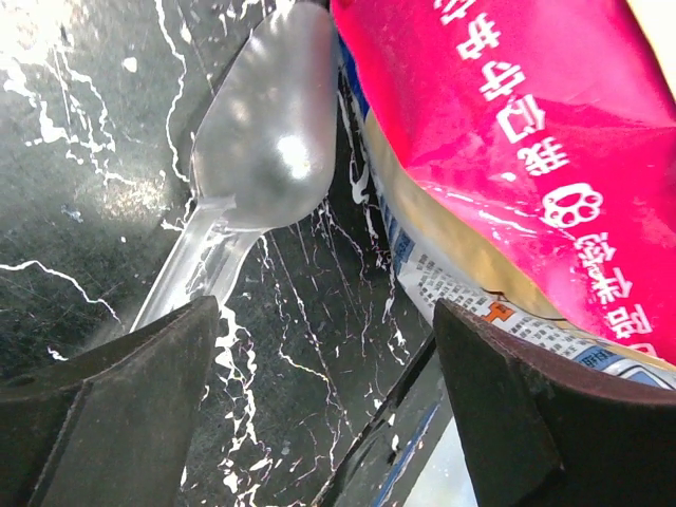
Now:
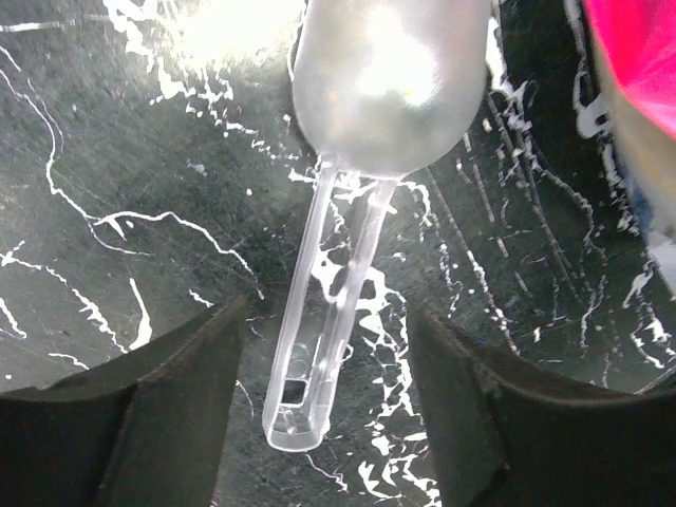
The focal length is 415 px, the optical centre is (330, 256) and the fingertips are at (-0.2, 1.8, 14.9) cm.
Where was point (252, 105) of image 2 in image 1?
[133, 159]
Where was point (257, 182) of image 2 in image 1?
[131, 230]
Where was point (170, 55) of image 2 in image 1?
[55, 102]
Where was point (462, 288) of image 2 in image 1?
[290, 319]
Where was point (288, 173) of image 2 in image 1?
[161, 223]
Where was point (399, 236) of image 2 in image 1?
[247, 278]
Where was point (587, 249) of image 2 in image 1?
[361, 282]
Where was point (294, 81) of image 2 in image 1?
[173, 142]
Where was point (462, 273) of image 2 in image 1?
[289, 306]
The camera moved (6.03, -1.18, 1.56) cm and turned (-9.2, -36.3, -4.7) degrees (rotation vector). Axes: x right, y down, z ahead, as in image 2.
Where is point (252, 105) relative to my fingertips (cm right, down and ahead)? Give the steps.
Same point in image 1: (133, 159)
Lens distortion: small
Without the rotation = (133, 159) rotated by (9.2, 36.3, 4.7) degrees = (419, 89)
Disparity in x = 419 - 252 = 167 px
Pixels from centre = 419 - 330 = 89 px
Depth = (focal length * move right - pixels from centre * move ahead) / disparity = (415 * 6.03 - 89 * 1.56) / 167 = (2502.45 - 138.84) / 167 = 2363.61 / 167 = 14.2 cm
Right of the camera = (x - centre x) * depth / focal length = (252 - 330) * 14.2 / 415 = -2.7 cm
Down from the camera = (y - centre y) * depth / focal length = (105 - 256) * 14.2 / 415 = -5.2 cm
Offset = (right, down, depth) - fingertips = (-2.7, -5.2, 14.2) - (-0.2, 1.8, 14.9) = (-2.5, -7.0, -0.7) cm
Is that point where the fingertips would close? no
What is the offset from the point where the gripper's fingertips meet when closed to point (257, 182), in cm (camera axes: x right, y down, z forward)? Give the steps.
Same point in image 1: (131, 230)
Lens distortion: small
Without the rotation = (131, 230) rotated by (9.2, 36.3, 4.7) degrees = (413, 160)
Disparity in x = 413 - 257 = 156 px
Pixels from centre = 413 - 330 = 83 px
Depth = (focal length * move right - pixels from centre * move ahead) / disparity = (415 * 6.03 - 83 * 1.56) / 156 = (2502.45 - 129.48) / 156 = 2372.97 / 156 = 15.2 cm
Right of the camera = (x - centre x) * depth / focal length = (257 - 330) * 15.2 / 415 = -2.7 cm
Down from the camera = (y - centre y) * depth / focal length = (182 - 256) * 15.2 / 415 = -2.7 cm
Offset = (right, down, depth) - fingertips = (-2.7, -2.7, 15.2) - (-0.2, 1.8, 14.9) = (-2.5, -4.5, 0.3) cm
Is that point where the fingertips would close? no
